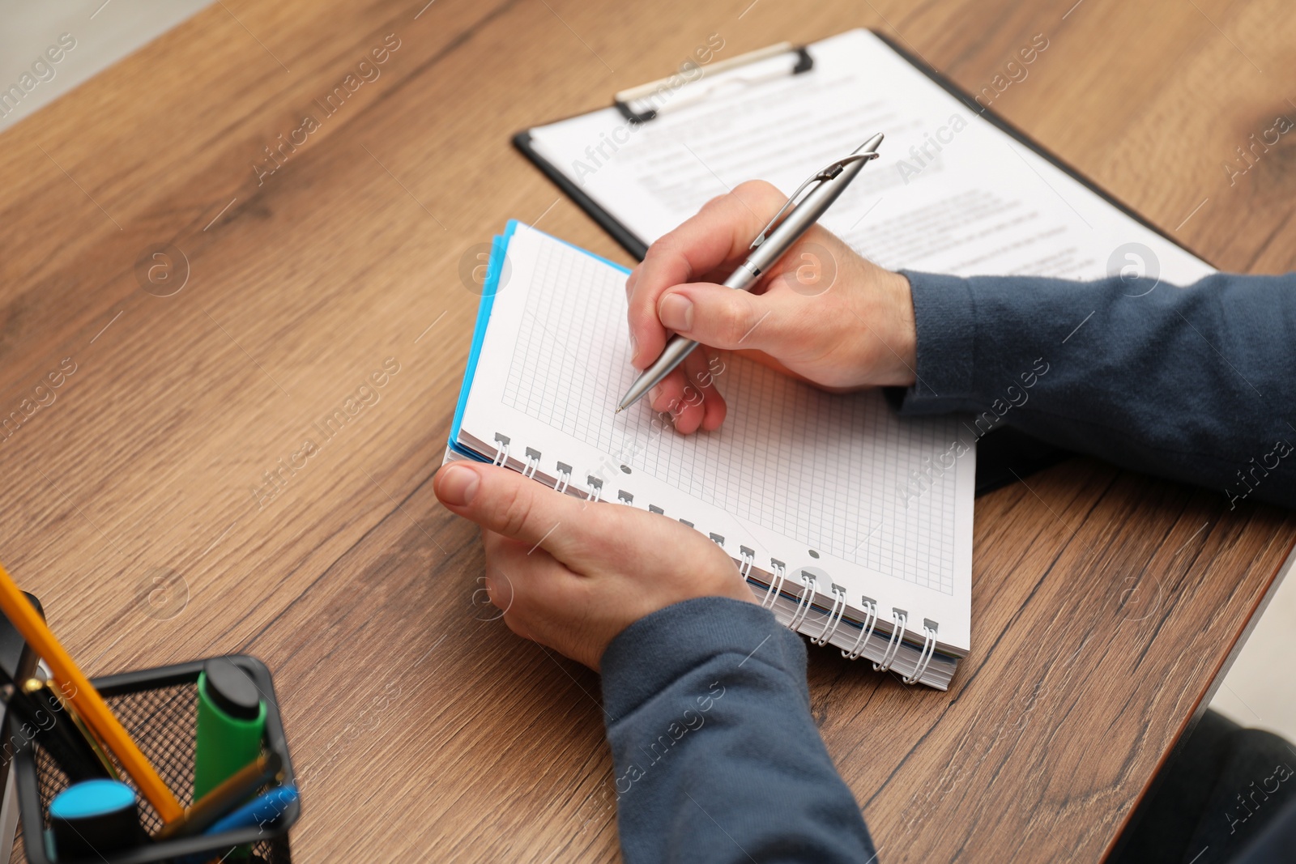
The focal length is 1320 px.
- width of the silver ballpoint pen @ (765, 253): 11 millimetres
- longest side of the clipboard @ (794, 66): 310 millimetres
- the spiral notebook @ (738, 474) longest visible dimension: 195 millimetres
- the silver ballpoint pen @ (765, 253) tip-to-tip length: 138 millimetres
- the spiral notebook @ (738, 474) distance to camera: 461 millimetres
